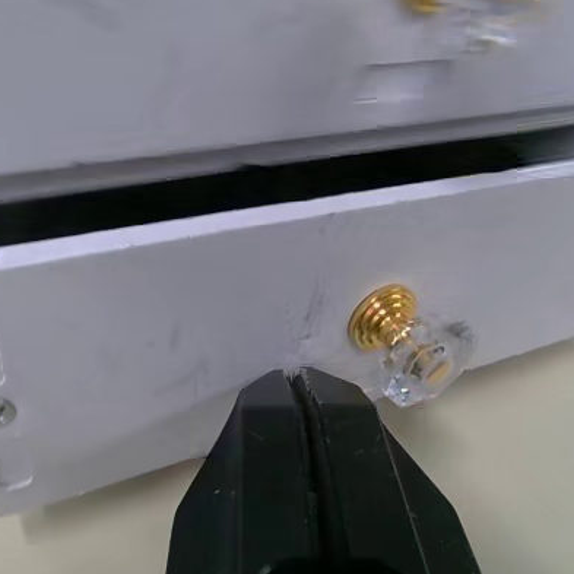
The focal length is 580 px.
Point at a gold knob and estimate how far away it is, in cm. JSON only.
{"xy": [398, 327], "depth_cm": 9.7}
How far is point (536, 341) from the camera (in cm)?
12.9
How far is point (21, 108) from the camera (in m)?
0.070
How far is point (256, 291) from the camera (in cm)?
8.6
